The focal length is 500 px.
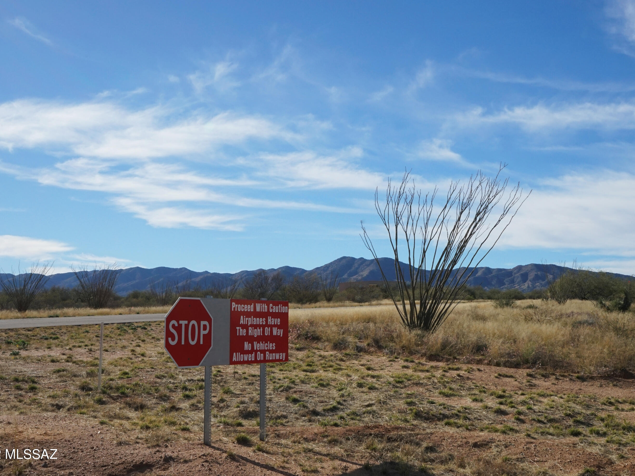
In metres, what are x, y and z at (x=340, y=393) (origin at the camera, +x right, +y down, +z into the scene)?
(0.43, 2.90, 9.36)

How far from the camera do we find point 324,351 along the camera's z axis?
1533cm

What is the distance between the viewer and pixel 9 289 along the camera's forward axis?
35441 mm

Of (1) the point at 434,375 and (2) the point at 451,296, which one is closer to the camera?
(1) the point at 434,375

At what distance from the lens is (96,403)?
820 centimetres

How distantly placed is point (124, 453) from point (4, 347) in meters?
11.4

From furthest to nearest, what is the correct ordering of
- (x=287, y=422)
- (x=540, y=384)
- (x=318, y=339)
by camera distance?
(x=318, y=339) → (x=540, y=384) → (x=287, y=422)

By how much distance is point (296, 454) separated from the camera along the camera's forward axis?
5.96 m

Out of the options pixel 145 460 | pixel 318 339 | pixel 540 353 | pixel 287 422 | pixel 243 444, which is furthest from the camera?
pixel 318 339

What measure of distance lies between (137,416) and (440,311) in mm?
13048

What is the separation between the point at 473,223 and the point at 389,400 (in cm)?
1075

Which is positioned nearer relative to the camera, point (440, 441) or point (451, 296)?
point (440, 441)

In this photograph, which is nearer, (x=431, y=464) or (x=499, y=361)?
(x=431, y=464)

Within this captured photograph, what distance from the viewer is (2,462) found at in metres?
4.77

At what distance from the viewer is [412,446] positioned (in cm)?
633

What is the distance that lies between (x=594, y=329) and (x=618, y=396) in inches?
274

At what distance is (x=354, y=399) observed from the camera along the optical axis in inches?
355

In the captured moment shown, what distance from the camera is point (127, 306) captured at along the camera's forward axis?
48514 mm

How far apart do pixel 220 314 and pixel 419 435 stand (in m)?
3.13

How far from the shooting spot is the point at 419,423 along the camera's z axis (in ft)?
24.8

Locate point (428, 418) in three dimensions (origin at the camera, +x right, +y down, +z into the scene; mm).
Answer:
(1722, 2812, 7813)

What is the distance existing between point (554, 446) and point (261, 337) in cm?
403

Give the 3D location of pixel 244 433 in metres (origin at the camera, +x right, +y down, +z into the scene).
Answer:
(-0.97, 2.62, 6.77)
